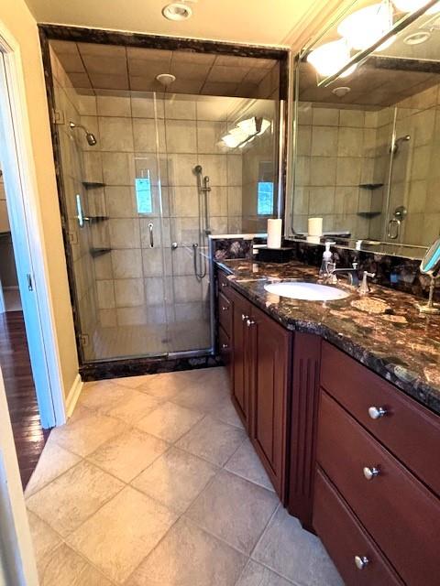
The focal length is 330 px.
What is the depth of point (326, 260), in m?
1.773
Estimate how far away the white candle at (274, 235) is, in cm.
236.3
